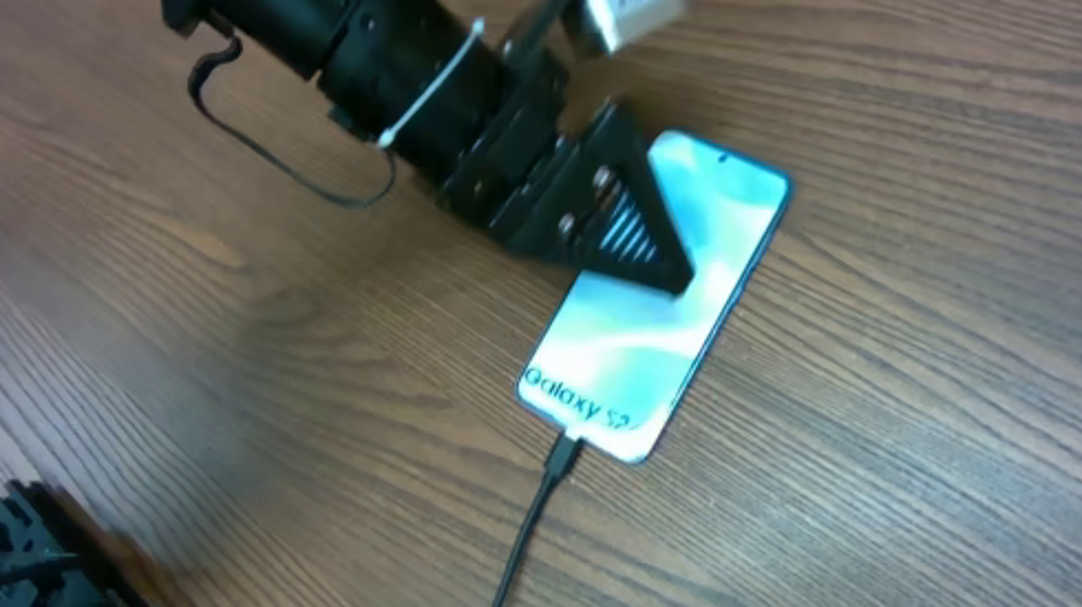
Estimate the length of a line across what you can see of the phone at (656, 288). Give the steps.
Real size ≈ 16.2 cm
Edge pixels: (573, 436), (732, 153)
Size in the image = √((732 - 573)² + (436 - 153)²) = 325 px
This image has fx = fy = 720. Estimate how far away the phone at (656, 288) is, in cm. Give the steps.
Distance from the camera = focal length · real size / size in the image = 720 · 16.2 / 325 = 35.9 cm
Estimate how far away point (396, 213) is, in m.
0.432
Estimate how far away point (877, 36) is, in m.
0.354
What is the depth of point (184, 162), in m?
0.509
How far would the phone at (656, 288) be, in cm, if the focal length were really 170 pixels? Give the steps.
Distance from the camera = focal length · real size / size in the image = 170 · 16.2 / 325 = 8.5 cm
